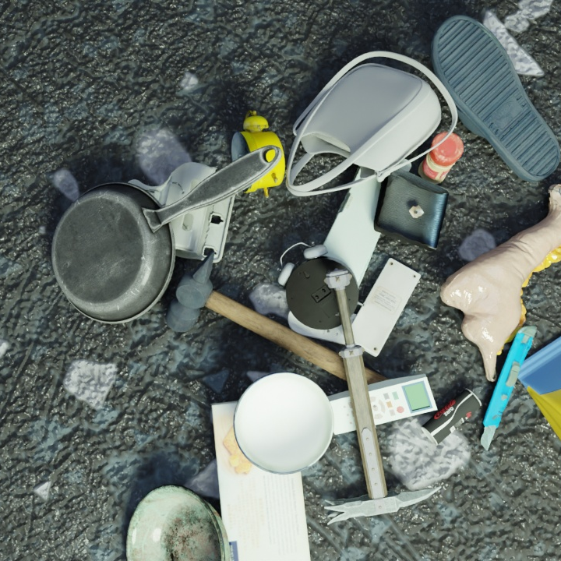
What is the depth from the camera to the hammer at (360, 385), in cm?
89.2
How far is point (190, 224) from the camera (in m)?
0.917
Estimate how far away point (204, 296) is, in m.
0.912
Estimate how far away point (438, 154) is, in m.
0.959
